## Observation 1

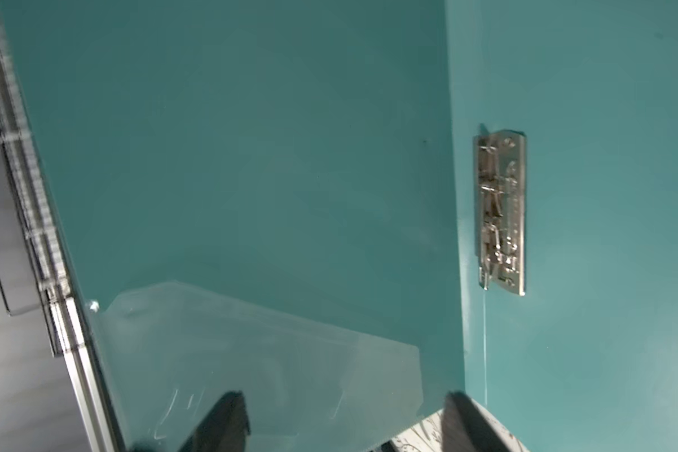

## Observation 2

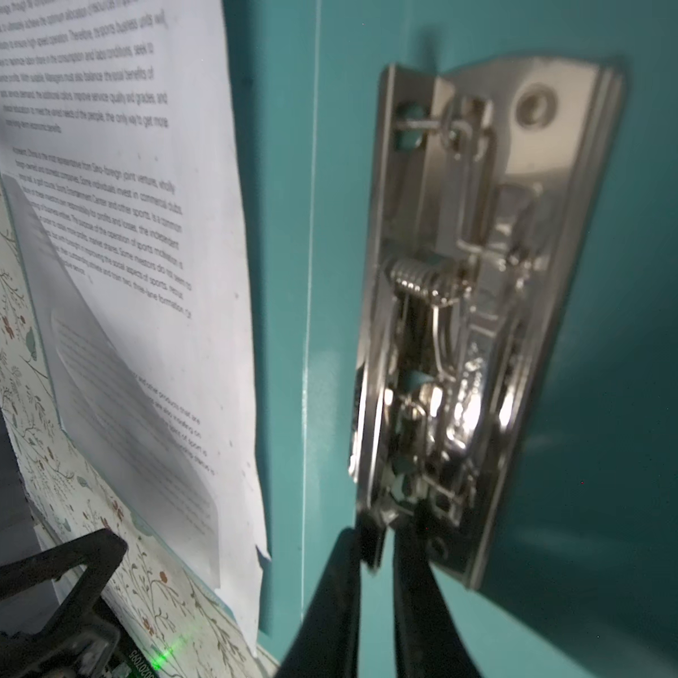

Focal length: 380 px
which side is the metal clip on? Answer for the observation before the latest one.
right
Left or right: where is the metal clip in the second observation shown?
right
